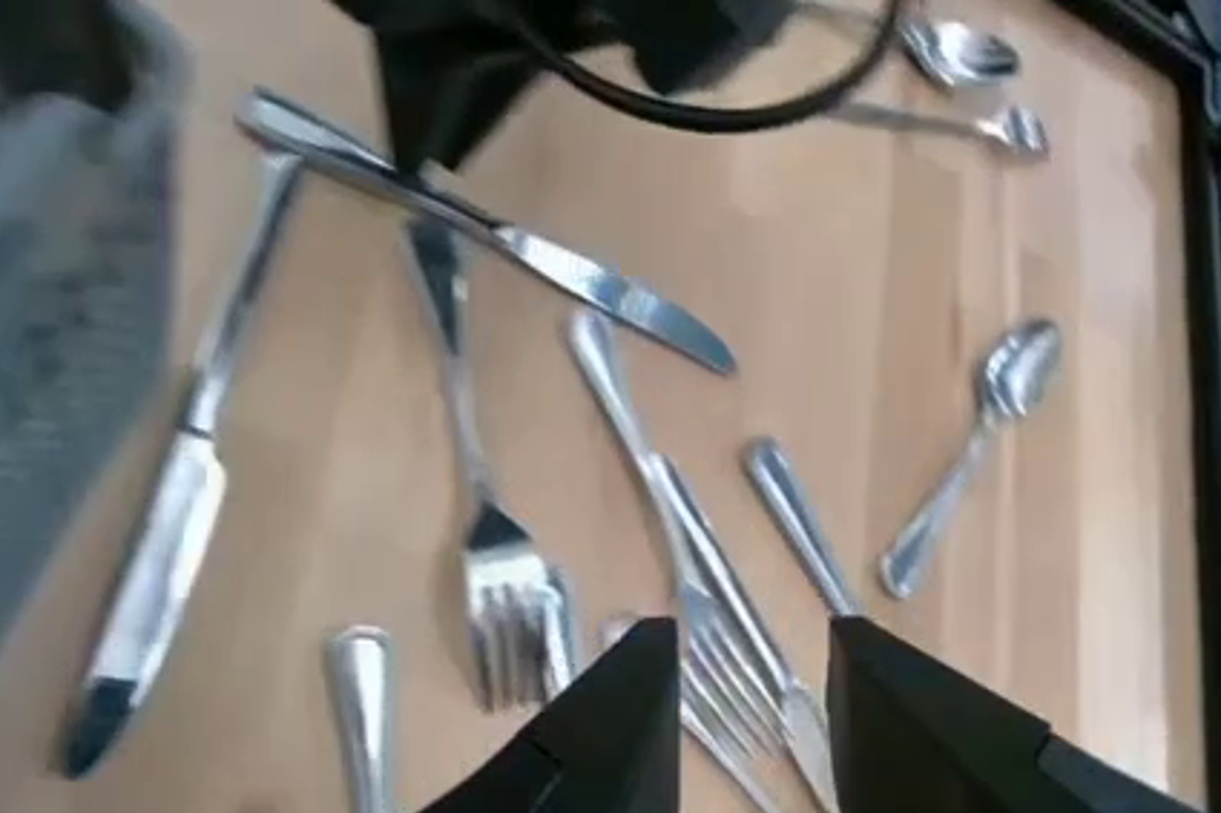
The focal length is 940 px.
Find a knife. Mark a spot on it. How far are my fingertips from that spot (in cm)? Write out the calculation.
Where the fingertips would meet: pixel (755, 668), depth ≈ 10.9 cm
Knife: pixel (191, 484), depth ≈ 30.2 cm
Ahead = object depth − fingertip depth = 30.2 − 10.9 = 19.3 cm
Right of the fingertips ≈ -16.4 cm
Down from the fingertips ≈ -2.6 cm
Straight-line distance = √(ahead² + right² + down²) = √(19.3² + (-16.4)² + (-2.6)²) = 25.5 cm
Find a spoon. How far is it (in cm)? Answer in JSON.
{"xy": [1021, 363], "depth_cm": 48.1}
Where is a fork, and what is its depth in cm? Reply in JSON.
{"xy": [515, 598], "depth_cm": 33.0}
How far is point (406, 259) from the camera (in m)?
0.354
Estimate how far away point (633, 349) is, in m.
0.393
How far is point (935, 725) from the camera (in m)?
0.077
